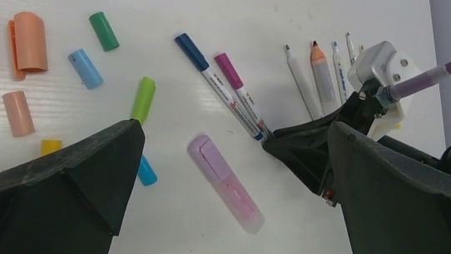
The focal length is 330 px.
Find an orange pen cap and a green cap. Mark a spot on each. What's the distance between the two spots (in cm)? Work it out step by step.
Orange pen cap: at (27, 27), depth ≈ 21.8 cm
Green cap: at (99, 21), depth ≈ 26.1 cm
Offset in the image plane ≈ 3.3 cm
Depth offset = 26.1 − 21.8 = 4.3 cm
Distance = √(offset in the image plane² + depth offset²) = √(3.3² + 4.3²) = 5.4 cm
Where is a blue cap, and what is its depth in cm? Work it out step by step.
Location: (184, 41)
Opposite edges: (179, 35), (205, 69)
Apparent span = √((205 − 179)² + (69 − 35)²) = 43 px
Physical span ≈ 4.1 cm
Depth = focal length × physical span ÷ apparent span = 330 × 4.1 ÷ 43 = 31.5 cm
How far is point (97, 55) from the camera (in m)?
0.264
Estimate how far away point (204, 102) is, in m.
0.324
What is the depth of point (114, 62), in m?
0.272
